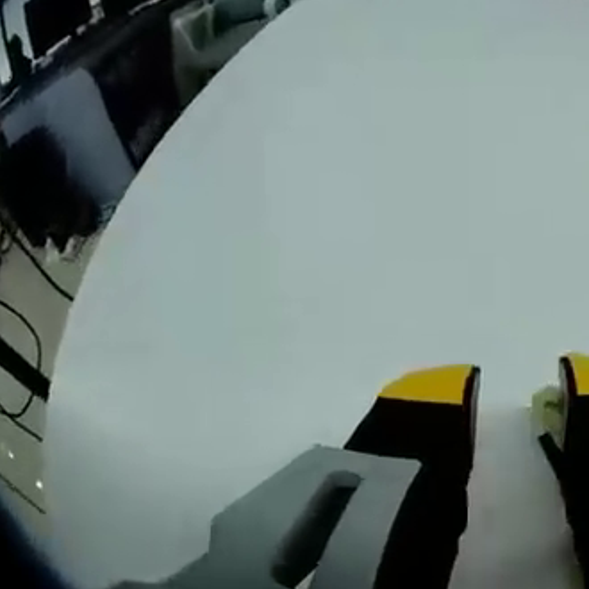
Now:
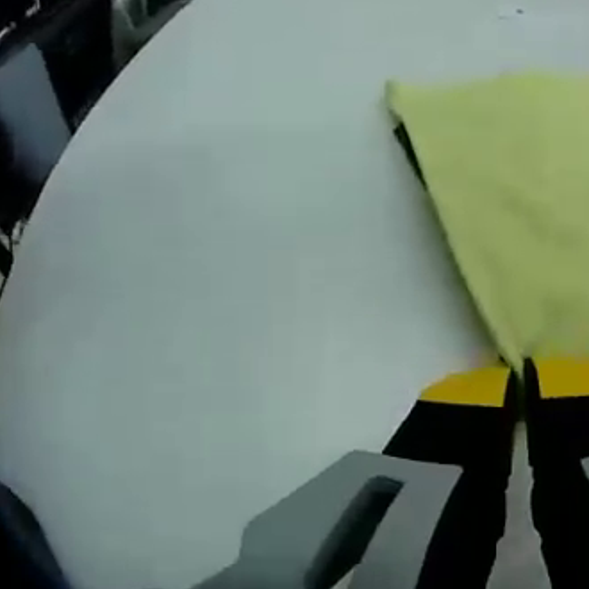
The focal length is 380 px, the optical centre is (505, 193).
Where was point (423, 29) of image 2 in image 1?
[552, 216]
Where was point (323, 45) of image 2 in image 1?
[379, 265]
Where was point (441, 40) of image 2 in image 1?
[586, 255]
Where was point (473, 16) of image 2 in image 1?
out of view
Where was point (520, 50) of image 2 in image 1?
out of view
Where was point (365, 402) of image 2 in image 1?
out of view
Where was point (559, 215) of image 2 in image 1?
out of view
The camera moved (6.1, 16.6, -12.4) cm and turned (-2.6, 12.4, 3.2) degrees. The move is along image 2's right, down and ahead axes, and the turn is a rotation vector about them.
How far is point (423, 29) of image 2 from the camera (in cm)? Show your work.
Same point in image 1: (552, 216)
Lens distortion: too large to triangulate
Depth by eye ≈ 34.7 cm
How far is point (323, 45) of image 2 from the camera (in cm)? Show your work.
Same point in image 1: (379, 265)
Lens distortion: too large to triangulate
Depth by eye ≈ 29.4 cm
